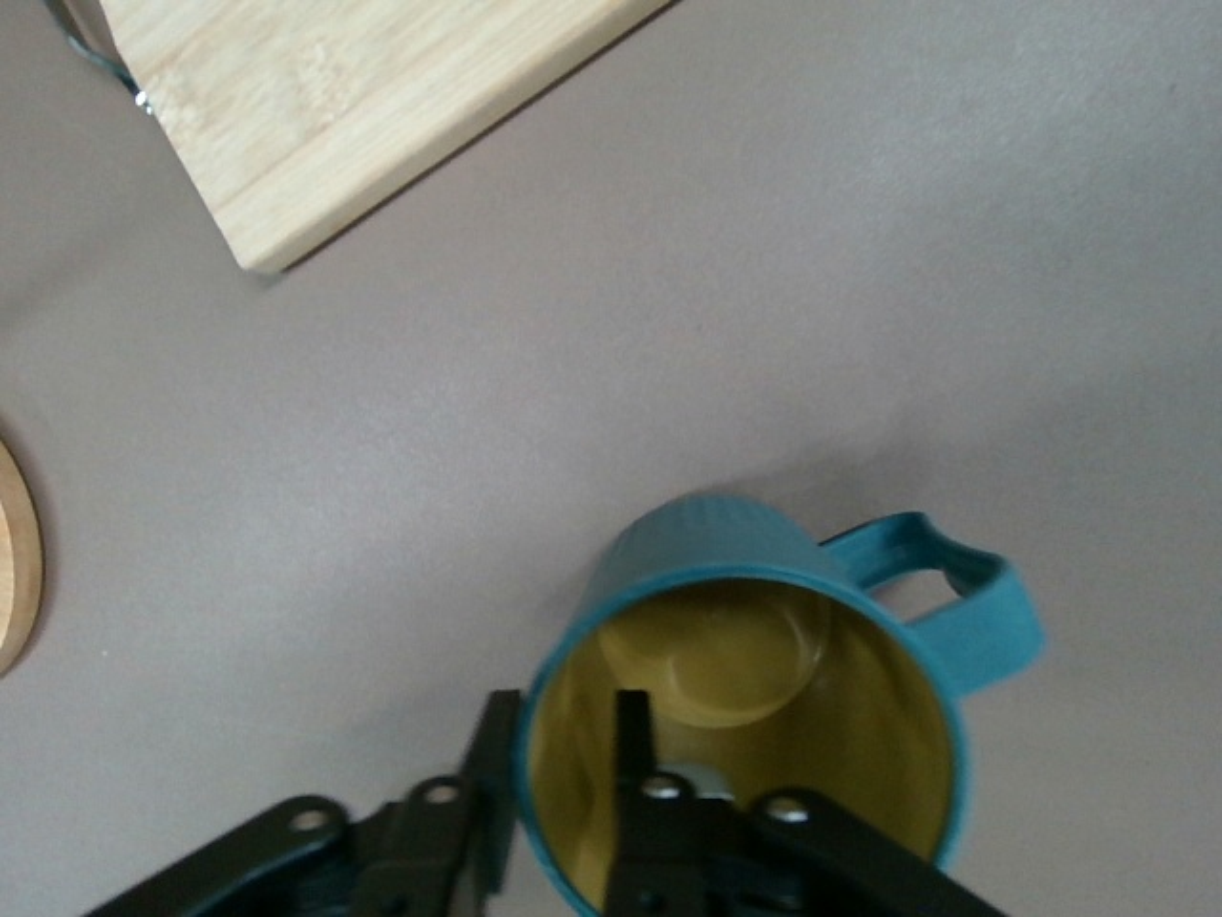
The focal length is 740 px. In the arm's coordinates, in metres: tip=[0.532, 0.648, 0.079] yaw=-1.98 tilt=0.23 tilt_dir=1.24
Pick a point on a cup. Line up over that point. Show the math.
Cup: pixel (783, 679)
Going straight down, the gripper lands at: (567, 730)
Offset right in the picture ≈ 0.047 m
Offset up in the picture ≈ -0.009 m (measured in the arm's xy plane; from this camera angle, the point appears above the landing spot)
Picture right, in the arm's axes = (cos(yaw), sin(yaw)) = (cos(-1.98), sin(-1.98)) = (-0.398, -0.917)
Picture up, in the arm's axes = (-sin(yaw), cos(yaw)) = (0.917, -0.398)
Move = offset right × picture right + offset up × picture up = 0.047 × (-0.398, -0.917) + (-0.009) × (0.917, -0.398) = (-0.027, -0.040) m
Goal = tip + move = (0.532, 0.648) + (-0.027, -0.040) = (0.505, 0.608) m
Length of the move = √((-0.027)² + (-0.040)²) = 0.048 m
Lined up already (within 0.02 m)? 0.048 ≥ 0.02, so no
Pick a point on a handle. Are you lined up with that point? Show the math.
Handle: pixel (986, 639)
Going straight down, the gripper lands at: (567, 730)
Offset right in the picture ≈ 0.086 m
Offset up in the picture ≈ 0.025 m
Picture right, in the arm's axes = (cos(yaw), sin(yaw)) = (cos(-1.98), sin(-1.98)) = (-0.398, -0.917)
Picture up, in the arm's axes = (-sin(yaw), cos(yaw)) = (0.917, -0.398)
Move = offset right × picture right + offset up × picture up = 0.086 × (-0.398, -0.917) + 0.025 × (0.917, -0.398) = (-0.011, -0.089) m
Goal = tip + move = (0.532, 0.648) + (-0.011, -0.089) = (0.521, 0.559) m
Length of the move = √((-0.011)² + (-0.089)²) = 0.090 m
Lined up (within 0.02 m)? 0.090 ≥ 0.02, so no
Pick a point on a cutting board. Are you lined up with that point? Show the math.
Cutting board: pixel (298, 109)
Going straight down, the gripper lands at: (567, 730)
Offset right in the picture ≈ -0.098 m
Offset up in the picture ≈ 0.158 m
Picture right, in the arm's axes = (cos(yaw), sin(yaw)) = (cos(-1.98), sin(-1.98)) = (-0.398, -0.917)
Picture up, in the arm's axes = (-sin(yaw), cos(yaw)) = (0.917, -0.398)
Move = offset right × picture right + offset up × picture up = -0.098 × (-0.398, -0.917) + 0.158 × (0.917, -0.398) = (0.184, 0.027) m
Goal = tip + move = (0.532, 0.648) + (0.184, 0.027) = (0.716, 0.675) m
Length of the move = √(0.184² + 0.027²) = 0.186 m
Lined up (within 0.02 m)? 0.186 ≥ 0.02, so no
